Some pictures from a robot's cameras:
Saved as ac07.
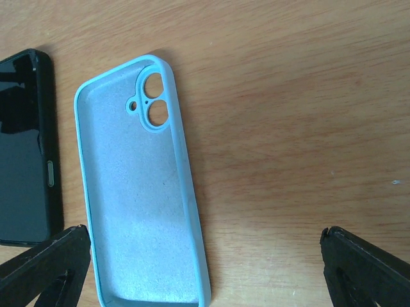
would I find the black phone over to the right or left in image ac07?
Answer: left
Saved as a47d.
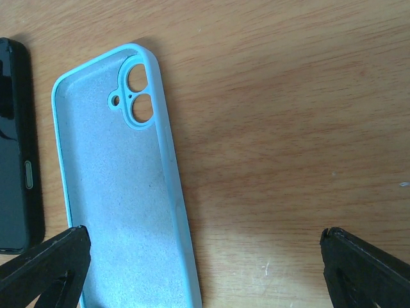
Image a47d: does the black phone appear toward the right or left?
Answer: left
